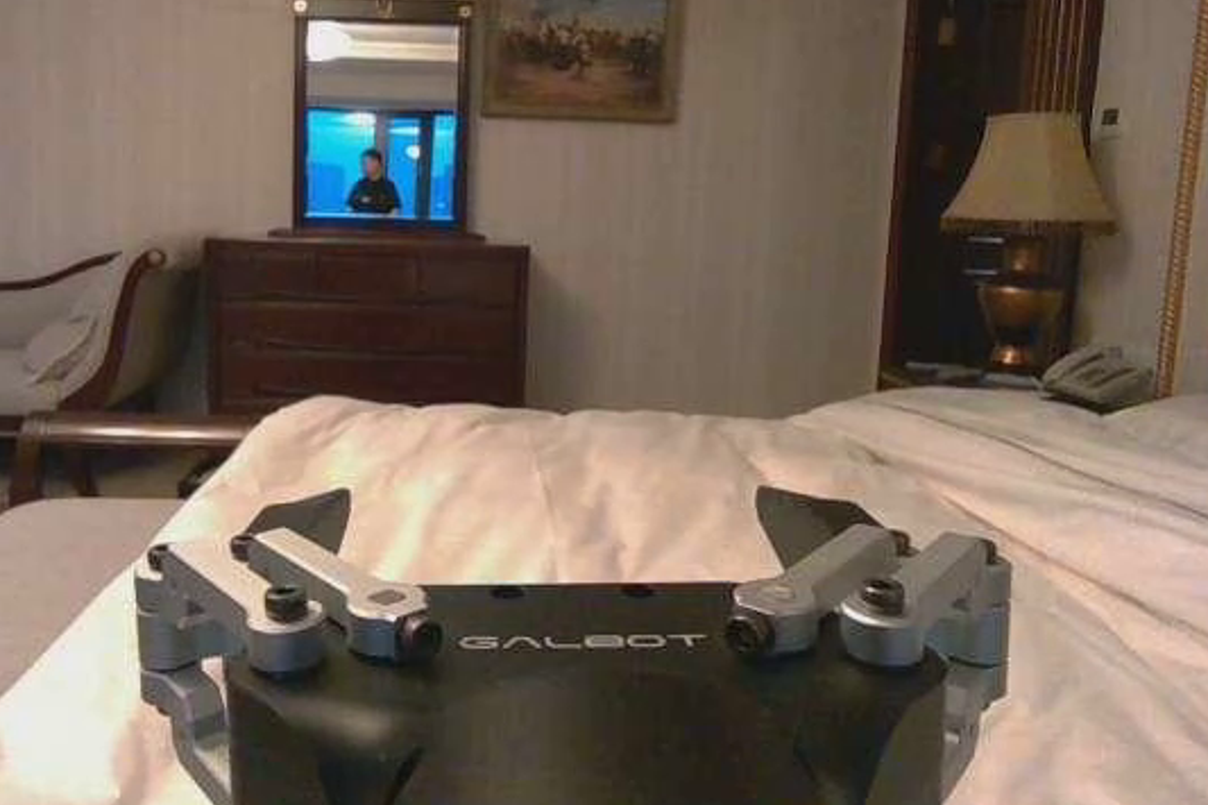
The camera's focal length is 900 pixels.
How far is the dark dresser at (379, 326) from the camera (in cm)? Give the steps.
Actual size ≈ 110.6 cm
Edge pixels: (209, 326), (524, 326)
Size in pixels = 524 - 209 = 315 px
Depth = focal length · actual size / size in pixels = 900 · 110.6 / 315 = 316.0 cm
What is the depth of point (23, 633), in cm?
115.6
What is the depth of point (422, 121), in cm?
354.3
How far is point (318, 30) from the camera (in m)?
3.468
